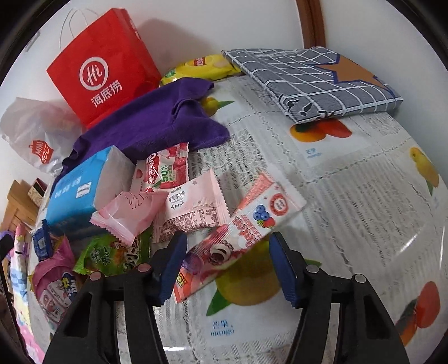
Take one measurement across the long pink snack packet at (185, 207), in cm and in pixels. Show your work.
Real size ≈ 4.1 cm
Edges: (179, 186), (192, 231)
Apparent size = √((192 − 179)² + (231 − 186)²) = 47 px
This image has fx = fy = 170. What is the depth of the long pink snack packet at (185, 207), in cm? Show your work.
Depth = focal length × real size / apparent size = 170 × 4.1 / 47 = 14.8 cm
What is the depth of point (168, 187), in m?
0.165
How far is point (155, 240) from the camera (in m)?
0.148
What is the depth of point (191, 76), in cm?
30.9
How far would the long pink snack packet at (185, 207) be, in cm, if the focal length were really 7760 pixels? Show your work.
Depth = focal length × real size / apparent size = 7760 × 4.1 / 47 = 676.9 cm
